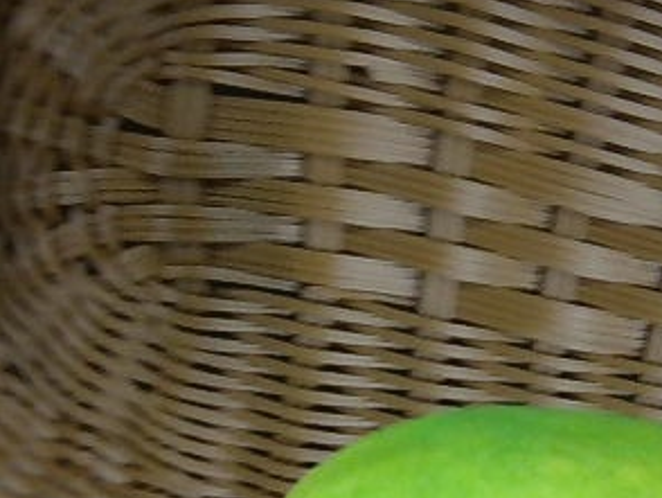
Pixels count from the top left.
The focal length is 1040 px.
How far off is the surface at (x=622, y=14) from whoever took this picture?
0.246 metres
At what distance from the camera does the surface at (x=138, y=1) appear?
0.240 metres
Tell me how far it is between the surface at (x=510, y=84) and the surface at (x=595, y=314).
0.064 metres
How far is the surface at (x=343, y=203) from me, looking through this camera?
0.254 metres
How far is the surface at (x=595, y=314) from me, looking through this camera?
0.263 metres
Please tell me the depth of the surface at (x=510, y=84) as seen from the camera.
0.248 metres
